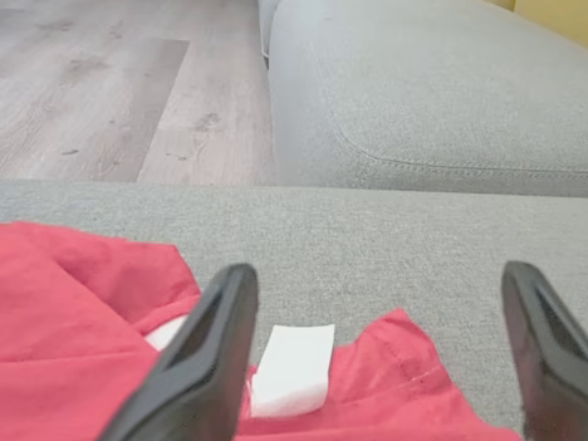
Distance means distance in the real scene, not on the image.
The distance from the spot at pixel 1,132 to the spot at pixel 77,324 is 1.34 meters.
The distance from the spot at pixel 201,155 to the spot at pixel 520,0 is 0.89 meters.
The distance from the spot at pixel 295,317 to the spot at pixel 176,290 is 0.05 meters.
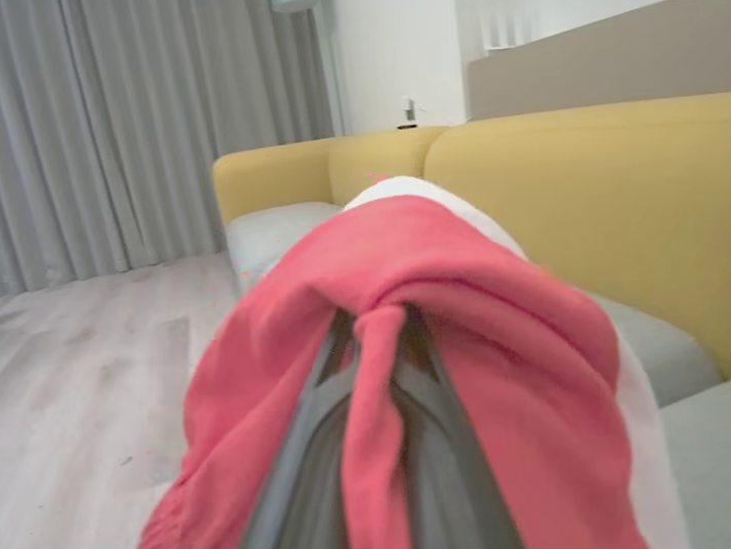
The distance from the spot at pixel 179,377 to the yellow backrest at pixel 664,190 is 1.49 meters.
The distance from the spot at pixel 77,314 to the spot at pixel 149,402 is 1.30 meters.
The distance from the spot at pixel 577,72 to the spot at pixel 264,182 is 1.81 meters.
